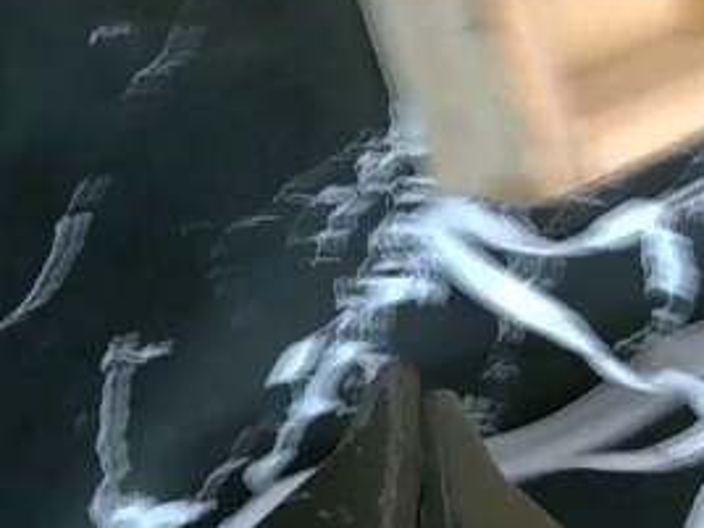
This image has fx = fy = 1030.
Operator: Which is nearer in depth, the spot at x=555, y=387 or the spot at x=644, y=468?
Robot: the spot at x=644, y=468
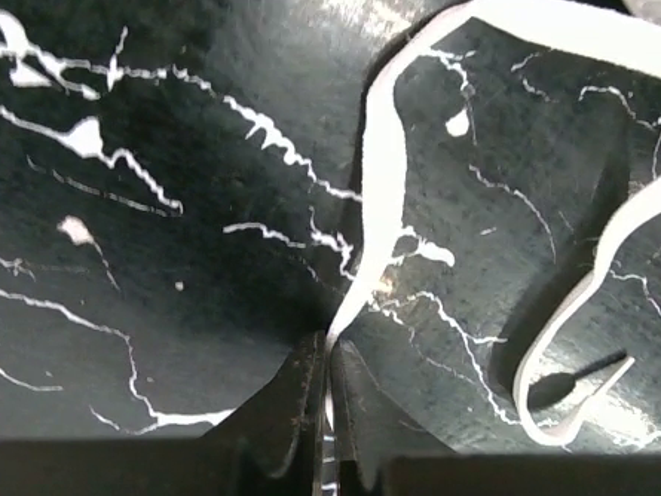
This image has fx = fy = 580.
Operator: Which is nearer in depth, the spot at x=468, y=438 or the spot at x=17, y=3?
Robot: the spot at x=17, y=3
